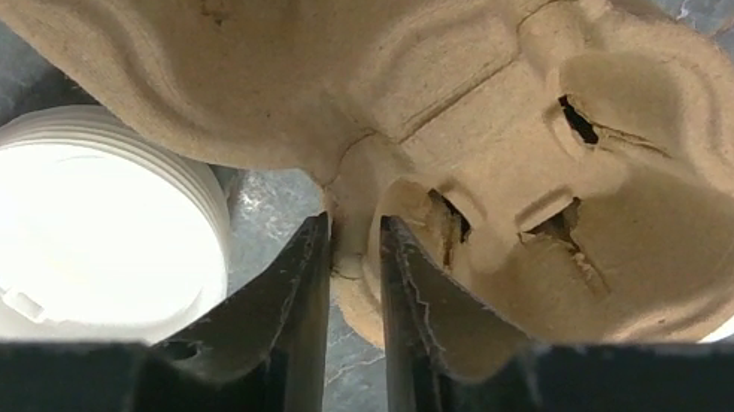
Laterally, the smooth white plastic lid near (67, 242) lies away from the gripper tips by 3.5 inches to the left.
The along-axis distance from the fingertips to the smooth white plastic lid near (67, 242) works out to 0.9 inches.
